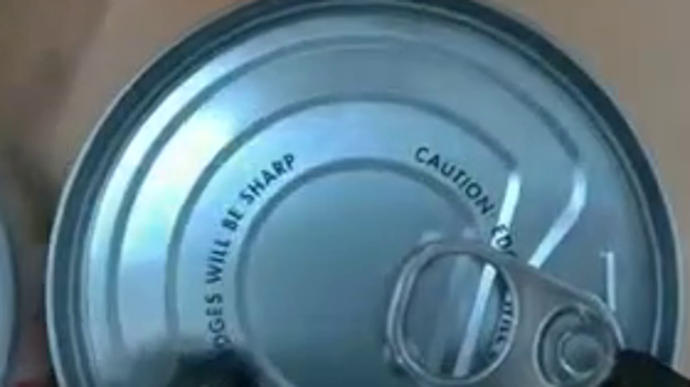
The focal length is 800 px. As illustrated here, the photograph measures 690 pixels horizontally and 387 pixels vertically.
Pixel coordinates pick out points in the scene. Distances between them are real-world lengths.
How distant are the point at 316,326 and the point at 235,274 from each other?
0.52 inches

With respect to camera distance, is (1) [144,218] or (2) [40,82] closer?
(1) [144,218]

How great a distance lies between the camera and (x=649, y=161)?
11.1 cm

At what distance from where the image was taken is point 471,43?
0.110 meters

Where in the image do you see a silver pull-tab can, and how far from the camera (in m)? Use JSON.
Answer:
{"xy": [368, 279], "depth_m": 0.108}

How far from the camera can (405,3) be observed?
110mm

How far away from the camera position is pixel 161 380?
0.107 metres

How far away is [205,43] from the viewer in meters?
0.108

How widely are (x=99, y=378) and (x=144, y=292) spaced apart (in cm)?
1.3

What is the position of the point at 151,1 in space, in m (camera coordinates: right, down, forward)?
(-0.032, -0.032, 0.135)

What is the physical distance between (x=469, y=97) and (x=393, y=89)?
0.034 ft

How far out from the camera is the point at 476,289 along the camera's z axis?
0.107 m

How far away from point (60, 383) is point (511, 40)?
7.7 cm

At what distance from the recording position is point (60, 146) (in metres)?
0.136

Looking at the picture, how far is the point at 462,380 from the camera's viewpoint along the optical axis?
0.104 meters

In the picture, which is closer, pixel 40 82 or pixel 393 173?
pixel 393 173

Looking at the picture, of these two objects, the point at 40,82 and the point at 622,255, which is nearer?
the point at 622,255

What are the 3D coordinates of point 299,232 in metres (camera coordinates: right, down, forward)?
(-0.006, 0.006, 0.109)
